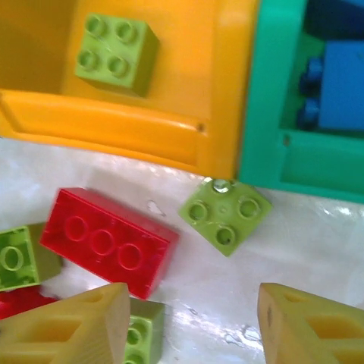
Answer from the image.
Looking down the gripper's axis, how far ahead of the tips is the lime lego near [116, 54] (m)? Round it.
That'd be 0.09 metres.
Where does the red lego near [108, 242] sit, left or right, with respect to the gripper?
Left!
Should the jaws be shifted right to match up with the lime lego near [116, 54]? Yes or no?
no
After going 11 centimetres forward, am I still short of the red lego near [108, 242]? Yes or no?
no
